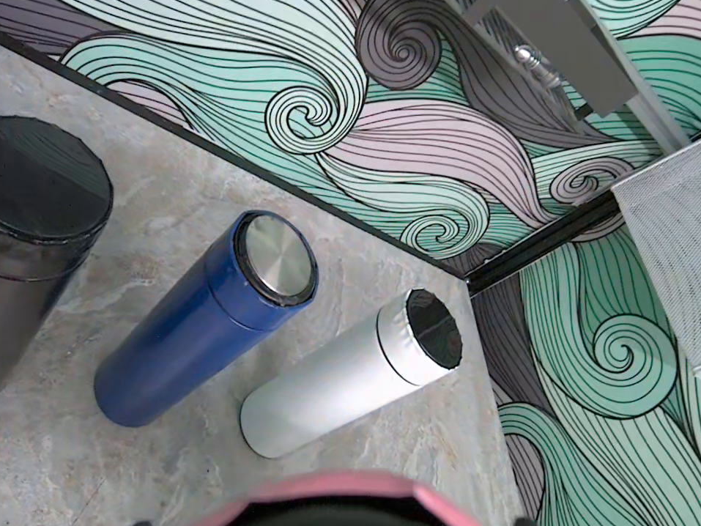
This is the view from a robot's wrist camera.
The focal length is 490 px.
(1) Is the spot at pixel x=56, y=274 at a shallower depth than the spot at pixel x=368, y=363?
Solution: yes
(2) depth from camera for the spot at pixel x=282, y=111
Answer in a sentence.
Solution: The distance between the camera and the spot at pixel x=282, y=111 comes out to 64.4 cm.
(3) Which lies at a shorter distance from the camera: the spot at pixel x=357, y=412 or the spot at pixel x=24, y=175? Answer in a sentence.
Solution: For the spot at pixel x=357, y=412 versus the spot at pixel x=24, y=175, closer to the camera is the spot at pixel x=24, y=175.
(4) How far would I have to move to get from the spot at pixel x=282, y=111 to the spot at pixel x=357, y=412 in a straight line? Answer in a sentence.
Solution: The spot at pixel x=282, y=111 and the spot at pixel x=357, y=412 sit about 39.6 cm from each other.
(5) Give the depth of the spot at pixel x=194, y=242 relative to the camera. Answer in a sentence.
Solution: In this image, the depth of the spot at pixel x=194, y=242 is roughly 54.1 cm.
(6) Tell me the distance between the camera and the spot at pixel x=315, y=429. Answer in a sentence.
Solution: The distance from the camera to the spot at pixel x=315, y=429 is 43.1 cm.
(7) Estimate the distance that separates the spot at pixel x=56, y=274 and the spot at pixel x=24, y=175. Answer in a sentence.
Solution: The distance separating the spot at pixel x=56, y=274 and the spot at pixel x=24, y=175 is roughly 4.4 cm.
